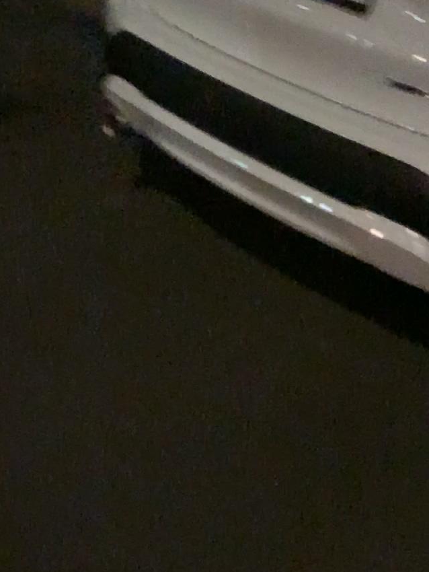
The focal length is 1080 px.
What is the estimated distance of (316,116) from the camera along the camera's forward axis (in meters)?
2.37

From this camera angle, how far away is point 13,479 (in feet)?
6.65

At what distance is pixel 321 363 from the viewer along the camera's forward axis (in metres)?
2.53

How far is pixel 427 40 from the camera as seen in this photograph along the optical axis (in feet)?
7.12

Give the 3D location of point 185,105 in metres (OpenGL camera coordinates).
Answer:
(-0.07, 0.45, -2.72)

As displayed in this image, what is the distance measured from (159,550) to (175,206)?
1.48m

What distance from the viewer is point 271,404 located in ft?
7.74

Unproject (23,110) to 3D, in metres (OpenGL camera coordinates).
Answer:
(-0.66, 0.60, -3.73)

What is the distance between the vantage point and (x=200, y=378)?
2.41m

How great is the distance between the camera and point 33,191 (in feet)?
10.4

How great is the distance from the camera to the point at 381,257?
2309 mm

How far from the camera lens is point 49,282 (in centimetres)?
270

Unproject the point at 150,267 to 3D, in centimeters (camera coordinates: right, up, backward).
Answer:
(-17, 5, -284)
